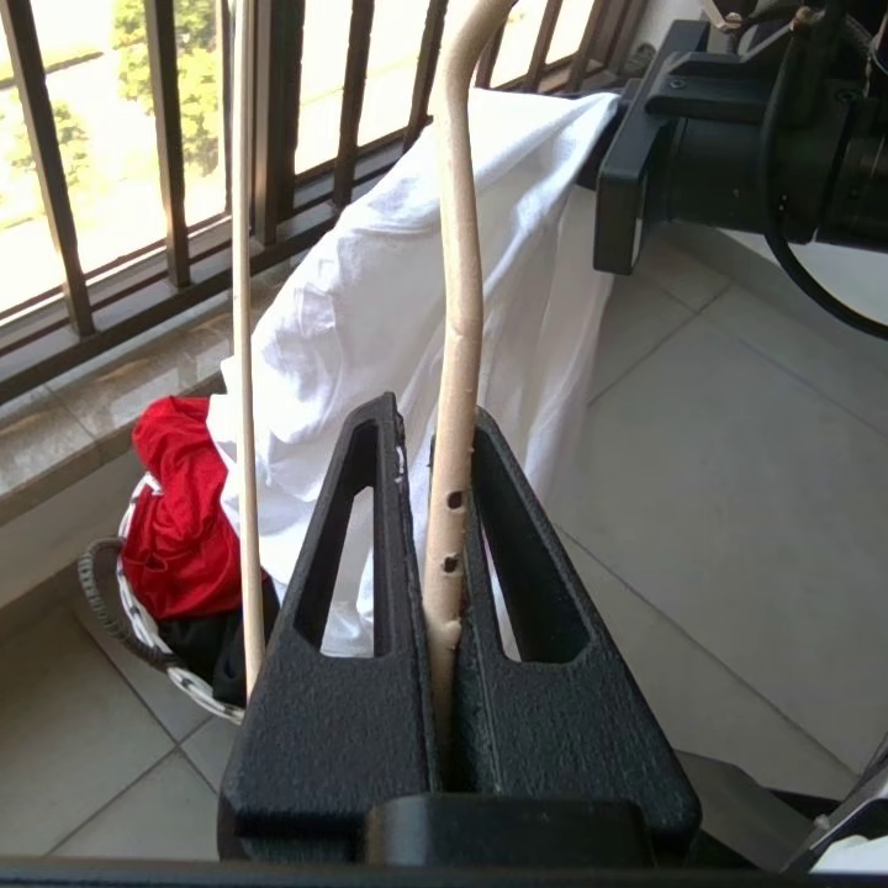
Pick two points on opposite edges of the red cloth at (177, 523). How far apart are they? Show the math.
Physical size ~ 20.3 cm
Opposite edges: (166, 399), (186, 617)
Size in the image = sqrt((186 - 166)**2 + (617 - 399)**2) = 219 px
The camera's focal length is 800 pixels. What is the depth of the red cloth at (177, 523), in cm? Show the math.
Depth = focal length * physical size / size in the image = 800 * 20.3 / 219 = 74.2 cm
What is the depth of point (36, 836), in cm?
86.7
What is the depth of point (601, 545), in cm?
116.0
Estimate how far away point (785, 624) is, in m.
1.120
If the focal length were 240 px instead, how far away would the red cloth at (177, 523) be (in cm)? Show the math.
Depth = focal length * physical size / size in the image = 240 * 20.3 / 219 = 22.2 cm
